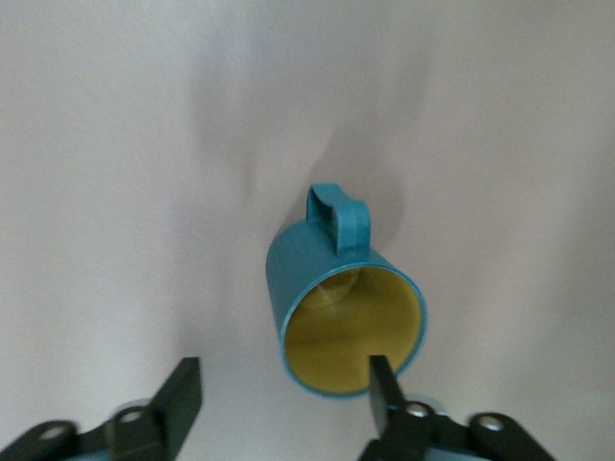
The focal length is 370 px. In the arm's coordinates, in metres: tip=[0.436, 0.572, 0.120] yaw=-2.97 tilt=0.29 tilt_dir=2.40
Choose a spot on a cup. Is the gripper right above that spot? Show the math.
Cup: at (347, 307)
Going straight down, the gripper lands at: (277, 325)
Gap right in the picture ≈ 0.052 m
Gap up in the picture ≈ -0.025 m (as if seen from straight overhead; perspective puts the point's pixel above the landing spot)
Picture right, in the arm's axes = (cos(yaw), sin(yaw)) = (cos(-2.97), sin(-2.97)) = (-0.985, -0.171)
Picture up, in the arm's axes = (-sin(yaw), cos(yaw)) = (0.171, -0.985)
Move = gap right · picture right + gap up · picture up = 0.052 · (-0.985, -0.171) + (-0.025) · (0.171, -0.985) = (-0.055, 0.016) m
Target = tip + move = (0.436, 0.572) + (-0.055, 0.016) = (0.381, 0.588) m
Distance to move = √((-0.055)² + 0.016²) = 0.057 m
Lined up (within 0.02 m)? 0.057 ≥ 0.02, so no
